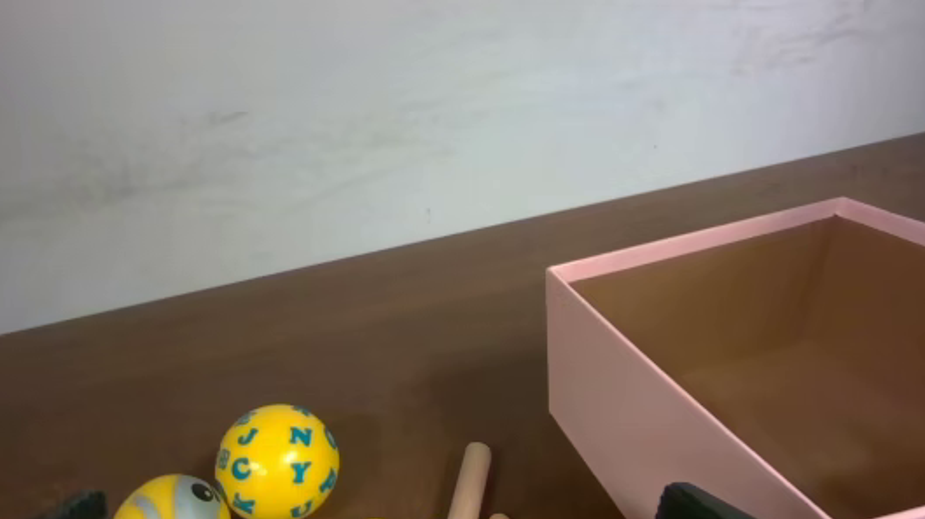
Prompt: If this photo were cropped to just its left half, would most of the ball near (277,455) survive the crop?
Response: yes

Prompt: If you listed the objects in the order a Hebrew reader scans a line, which comes first, the wooden handle near (476,462) or the ball near (277,455)?
Response: the wooden handle

